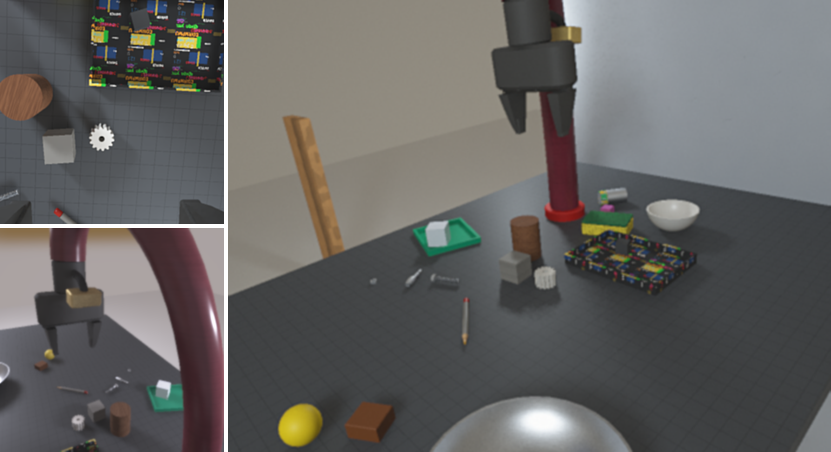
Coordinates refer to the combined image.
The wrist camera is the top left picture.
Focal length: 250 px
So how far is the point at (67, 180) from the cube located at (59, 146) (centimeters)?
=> Straight line: 7.6 centimeters.
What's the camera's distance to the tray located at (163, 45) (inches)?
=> Around 14.0 inches.
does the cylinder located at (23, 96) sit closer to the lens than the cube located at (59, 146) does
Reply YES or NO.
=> YES
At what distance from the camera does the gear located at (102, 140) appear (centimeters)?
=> 35.6 centimeters from the camera.
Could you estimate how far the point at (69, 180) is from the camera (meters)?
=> It's about 0.381 meters away.
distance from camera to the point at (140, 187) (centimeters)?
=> Somewhere near 39.0 centimeters.
